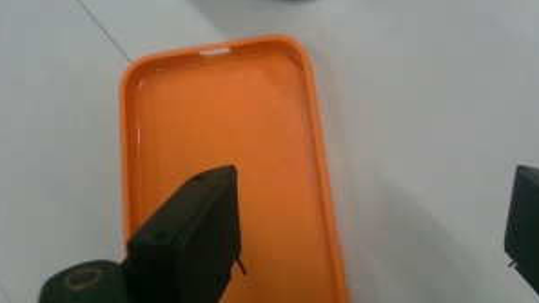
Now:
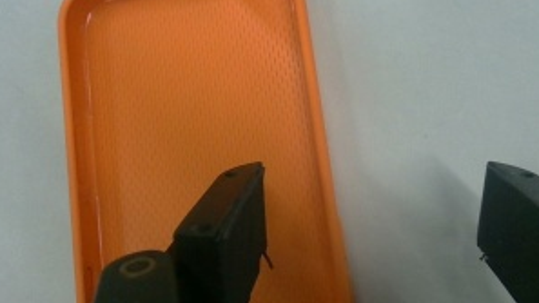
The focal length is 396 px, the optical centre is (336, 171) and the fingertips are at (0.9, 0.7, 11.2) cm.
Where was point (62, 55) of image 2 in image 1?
[121, 113]
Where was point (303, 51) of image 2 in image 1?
[311, 110]
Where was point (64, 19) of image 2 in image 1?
[124, 85]
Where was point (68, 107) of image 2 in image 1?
[124, 154]
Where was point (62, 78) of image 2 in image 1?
[120, 132]
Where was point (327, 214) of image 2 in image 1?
[329, 238]
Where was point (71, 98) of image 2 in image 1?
[127, 147]
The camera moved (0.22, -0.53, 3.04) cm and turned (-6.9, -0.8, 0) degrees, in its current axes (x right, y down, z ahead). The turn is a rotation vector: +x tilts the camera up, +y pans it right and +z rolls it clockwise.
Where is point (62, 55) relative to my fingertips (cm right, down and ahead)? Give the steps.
Same point in image 1: (121, 113)
Lens distortion: small
With the camera's turn undone = (121, 113) rotated by (6.9, 0.8, 0) degrees = (123, 64)
Shift in x = 123 - 62 = 61 px
Pixels from centre = 123 - 336 = -213 px
Depth = (focal length * move right - pixels from centre * move ahead) / shift = (396 * 0.22 - (-213) * 3.04) / 61 = (87.12 - (-647.52)) / 61 = 734.64 / 61 = 12.0 cm
Right of the camera = (x - centre x) * depth / focal length = (62 - 336) * 12.0 / 396 = -8.3 cm
Down from the camera = (y - centre y) * depth / focal length = (55 - 171) * 12.0 / 396 = -3.5 cm
From the fingertips = (right, down, depth) - fingertips = (-8.3, -3.5, 12.0) - (0.9, 0.7, 11.2) = (-9.2, -4.2, 0.8) cm
Between the fingers? no
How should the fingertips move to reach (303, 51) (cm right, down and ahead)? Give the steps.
Same point in image 1: (311, 110)
Lens distortion: small
With the camera's turn undone = (311, 110) rotated by (6.9, 0.8, 0) degrees = (316, 60)
Shift in x = 316 - 303 = 13 px
Pixels from centre = 316 - 336 = -20 px
Depth = (focal length * move right - pixels from centre * move ahead) / shift = (396 * 0.22 - (-20) * 3.04) / 13 = (87.12 - (-60.8)) / 13 = 147.92 / 13 = 11.4 cm
Right of the camera = (x - centre x) * depth / focal length = (303 - 336) * 11.4 / 396 = -0.9 cm
Down from the camera = (y - centre y) * depth / focal length = (51 - 171) * 11.4 / 396 = -3.5 cm
From the fingertips = (right, down, depth) - fingertips = (-0.9, -3.5, 11.4) - (0.9, 0.7, 11.2) = (-1.8, -4.2, 0.2) cm
Between the fingers? no
